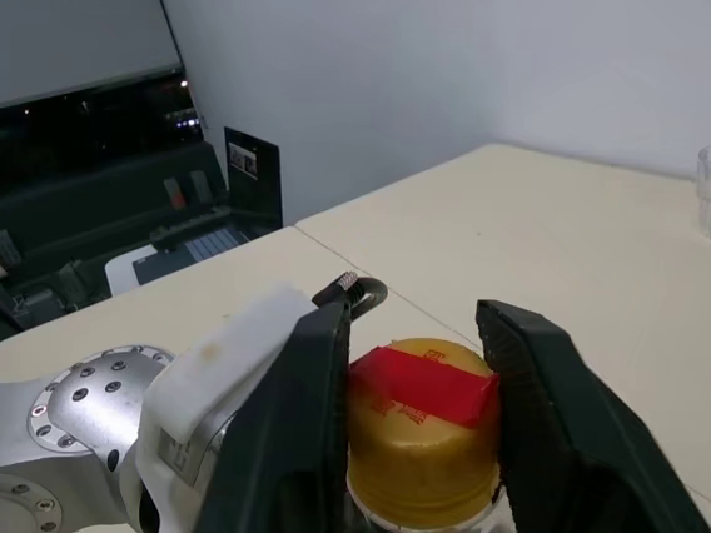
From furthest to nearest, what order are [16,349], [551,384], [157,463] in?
[16,349], [157,463], [551,384]

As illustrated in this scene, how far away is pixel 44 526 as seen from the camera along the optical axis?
19.3 cm

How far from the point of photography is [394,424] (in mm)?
78

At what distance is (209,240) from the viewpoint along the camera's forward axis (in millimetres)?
1016

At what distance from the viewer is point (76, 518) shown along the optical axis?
196 millimetres

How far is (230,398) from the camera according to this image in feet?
0.34

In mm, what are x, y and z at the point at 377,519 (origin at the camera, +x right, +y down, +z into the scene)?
(4, 43, 82)

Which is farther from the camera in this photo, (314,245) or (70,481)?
(314,245)

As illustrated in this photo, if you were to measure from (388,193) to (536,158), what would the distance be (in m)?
0.24

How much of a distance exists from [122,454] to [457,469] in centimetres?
14.4

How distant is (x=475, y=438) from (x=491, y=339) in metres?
0.02

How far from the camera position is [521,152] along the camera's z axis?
783 mm

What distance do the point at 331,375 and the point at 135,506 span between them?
0.507 feet

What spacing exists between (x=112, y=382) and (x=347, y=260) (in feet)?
1.29

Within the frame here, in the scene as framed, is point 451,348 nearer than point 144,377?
Yes

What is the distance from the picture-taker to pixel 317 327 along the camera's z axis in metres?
0.08

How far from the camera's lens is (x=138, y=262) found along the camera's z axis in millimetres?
988

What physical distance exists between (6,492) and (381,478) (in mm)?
172

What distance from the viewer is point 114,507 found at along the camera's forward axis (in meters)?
0.19

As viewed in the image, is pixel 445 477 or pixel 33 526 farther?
pixel 33 526

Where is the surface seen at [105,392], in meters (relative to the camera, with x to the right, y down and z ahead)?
(-0.101, 0.051, 0.199)

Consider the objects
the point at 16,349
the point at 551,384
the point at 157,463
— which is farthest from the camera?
the point at 16,349

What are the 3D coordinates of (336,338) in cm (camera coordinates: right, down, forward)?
(-0.3, 1.1, 7.7)
